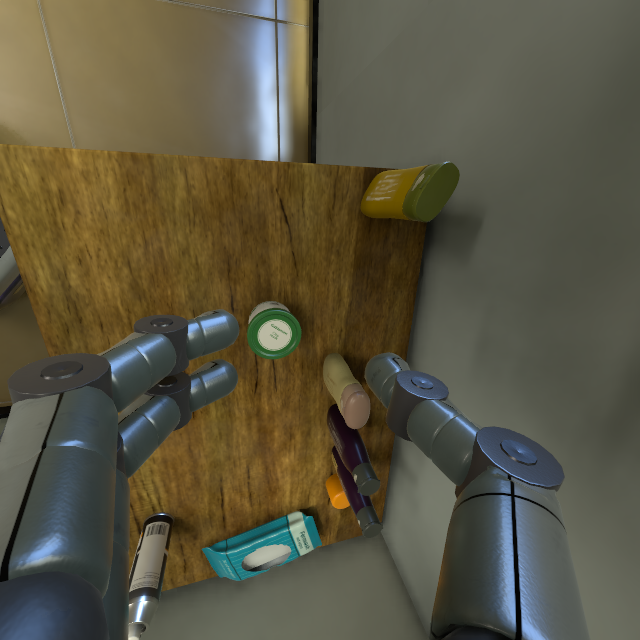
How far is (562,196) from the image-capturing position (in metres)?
0.265

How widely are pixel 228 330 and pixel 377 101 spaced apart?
0.646m

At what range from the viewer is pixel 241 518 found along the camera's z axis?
55.5 cm

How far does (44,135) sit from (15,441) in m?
1.211

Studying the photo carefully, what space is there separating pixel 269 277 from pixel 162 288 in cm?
13.5

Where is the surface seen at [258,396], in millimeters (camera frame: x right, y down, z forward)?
(-98, 121, 469)

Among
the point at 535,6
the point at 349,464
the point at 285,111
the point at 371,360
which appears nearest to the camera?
the point at 371,360

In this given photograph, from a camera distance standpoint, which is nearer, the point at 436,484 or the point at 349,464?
the point at 349,464

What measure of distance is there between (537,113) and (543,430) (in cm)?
30.9

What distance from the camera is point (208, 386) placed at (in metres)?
0.114

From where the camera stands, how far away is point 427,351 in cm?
47.8

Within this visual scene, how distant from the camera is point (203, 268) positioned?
0.378 m

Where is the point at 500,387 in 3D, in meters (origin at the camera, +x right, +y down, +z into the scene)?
(0.211, 0.079, 0.346)

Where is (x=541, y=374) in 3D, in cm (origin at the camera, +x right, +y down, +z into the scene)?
(22.2, 5.5, 29.6)

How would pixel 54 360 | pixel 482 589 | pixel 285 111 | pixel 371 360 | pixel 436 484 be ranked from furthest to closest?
1. pixel 285 111
2. pixel 436 484
3. pixel 371 360
4. pixel 54 360
5. pixel 482 589

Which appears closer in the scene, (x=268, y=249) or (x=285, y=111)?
(x=268, y=249)

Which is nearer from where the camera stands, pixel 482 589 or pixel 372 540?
pixel 482 589

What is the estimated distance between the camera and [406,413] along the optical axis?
0.100 metres

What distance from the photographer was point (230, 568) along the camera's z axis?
0.553m

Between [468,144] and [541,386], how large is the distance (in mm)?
294

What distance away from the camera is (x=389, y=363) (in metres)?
0.117

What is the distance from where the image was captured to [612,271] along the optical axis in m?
0.234

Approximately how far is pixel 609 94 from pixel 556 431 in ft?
0.944
